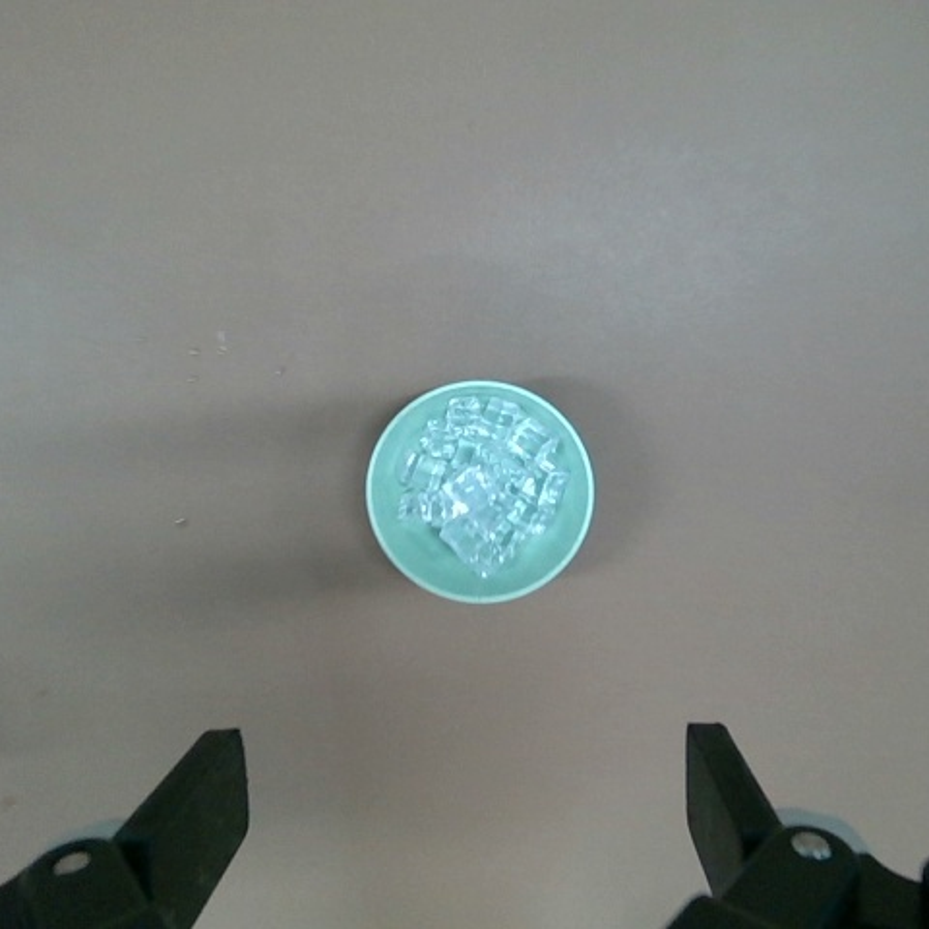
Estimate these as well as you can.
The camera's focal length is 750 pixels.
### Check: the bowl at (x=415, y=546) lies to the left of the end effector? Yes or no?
yes

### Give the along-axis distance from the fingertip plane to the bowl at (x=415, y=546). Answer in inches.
11.6

